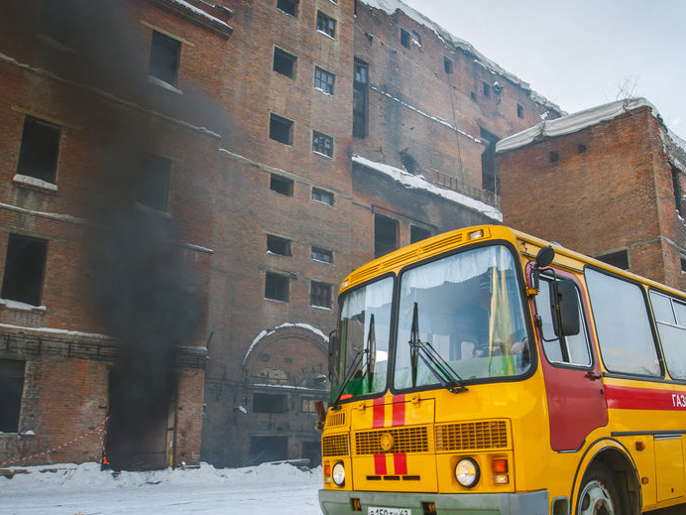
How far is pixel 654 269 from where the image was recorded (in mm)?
20686

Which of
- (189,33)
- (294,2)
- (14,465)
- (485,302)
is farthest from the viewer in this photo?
(294,2)

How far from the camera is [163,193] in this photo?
19878mm

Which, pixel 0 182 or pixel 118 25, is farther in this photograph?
pixel 118 25

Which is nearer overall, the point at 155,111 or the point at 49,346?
the point at 49,346

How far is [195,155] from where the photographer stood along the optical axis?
68.0ft

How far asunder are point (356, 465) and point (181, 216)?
52.6ft

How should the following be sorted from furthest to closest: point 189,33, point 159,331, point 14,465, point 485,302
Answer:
point 189,33
point 159,331
point 14,465
point 485,302

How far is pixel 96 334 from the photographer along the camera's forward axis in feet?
55.9

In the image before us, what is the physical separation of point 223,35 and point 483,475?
22091 mm

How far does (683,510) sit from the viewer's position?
19.5 ft

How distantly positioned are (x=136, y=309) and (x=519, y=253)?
1528 centimetres

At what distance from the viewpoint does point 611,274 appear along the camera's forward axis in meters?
5.57

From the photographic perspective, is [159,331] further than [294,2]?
No

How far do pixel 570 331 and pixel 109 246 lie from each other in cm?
1592

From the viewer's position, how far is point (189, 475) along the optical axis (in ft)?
55.1

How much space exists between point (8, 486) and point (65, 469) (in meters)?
1.42

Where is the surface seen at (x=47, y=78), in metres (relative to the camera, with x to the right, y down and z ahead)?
(-8.43, -5.10, 18.20)

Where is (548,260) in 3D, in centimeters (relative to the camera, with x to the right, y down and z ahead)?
(159, 2, 432)

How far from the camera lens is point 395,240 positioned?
3001 centimetres

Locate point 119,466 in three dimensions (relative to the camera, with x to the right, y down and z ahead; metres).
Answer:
(-6.58, 6.27, 17.76)

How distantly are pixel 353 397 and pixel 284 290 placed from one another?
19047 millimetres

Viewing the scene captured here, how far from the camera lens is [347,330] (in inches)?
230
